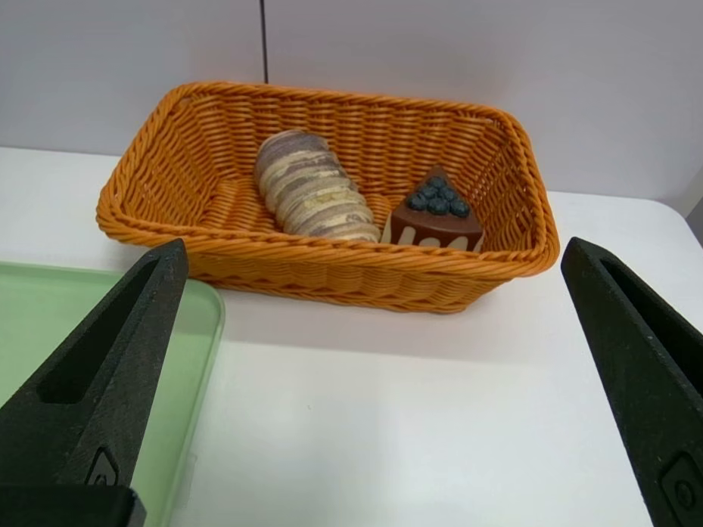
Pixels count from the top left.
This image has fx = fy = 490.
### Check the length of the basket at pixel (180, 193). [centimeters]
approximately 29.7 centimeters

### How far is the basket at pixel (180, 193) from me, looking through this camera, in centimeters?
approximately 40.0 centimeters

